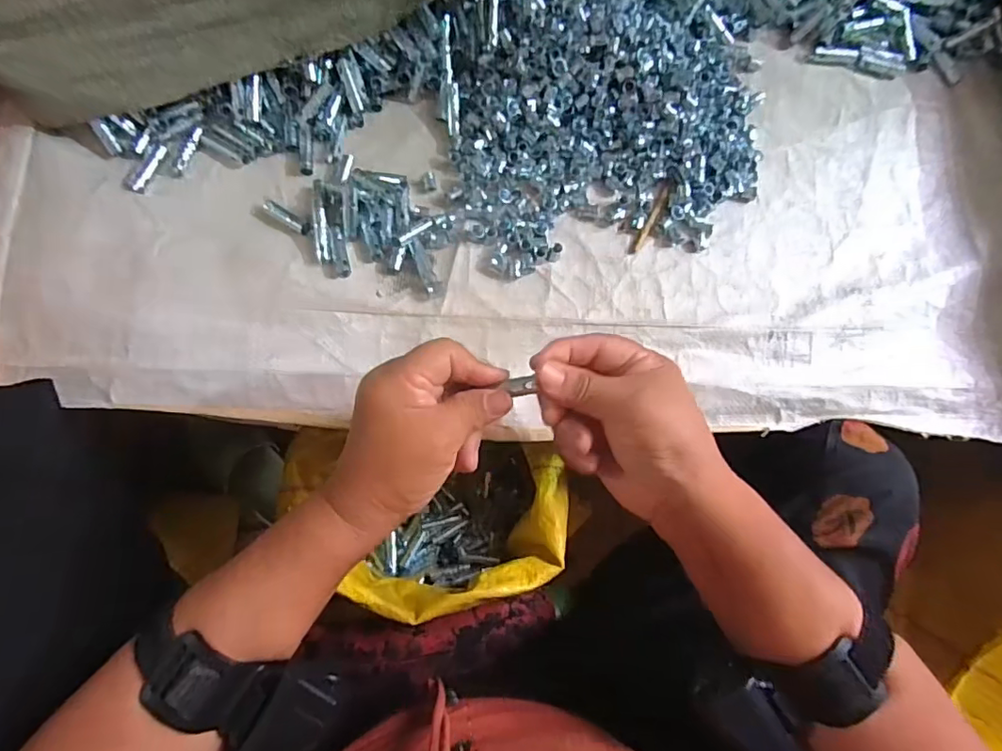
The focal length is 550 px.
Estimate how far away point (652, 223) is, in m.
0.436
